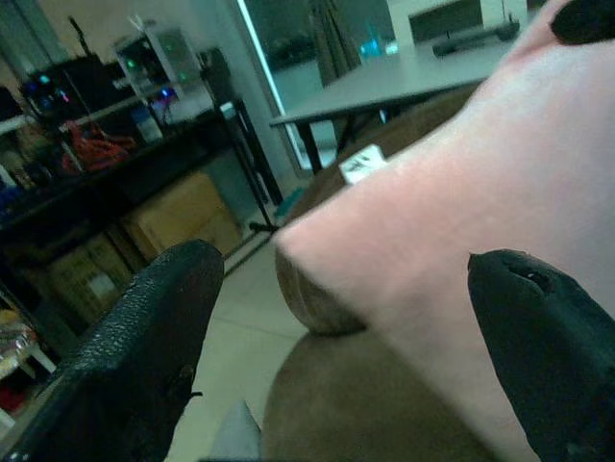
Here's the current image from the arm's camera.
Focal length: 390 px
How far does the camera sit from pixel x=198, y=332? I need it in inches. The camera is 3.3 in from pixel x=198, y=332.
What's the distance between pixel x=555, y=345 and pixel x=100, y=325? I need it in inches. 3.1 in or so.
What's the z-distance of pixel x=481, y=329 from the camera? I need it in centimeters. 9.9 cm.
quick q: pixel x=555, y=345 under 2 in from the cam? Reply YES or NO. NO.
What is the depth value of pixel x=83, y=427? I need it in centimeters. Depth: 5.8 cm.
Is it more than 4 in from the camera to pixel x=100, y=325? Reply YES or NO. NO.
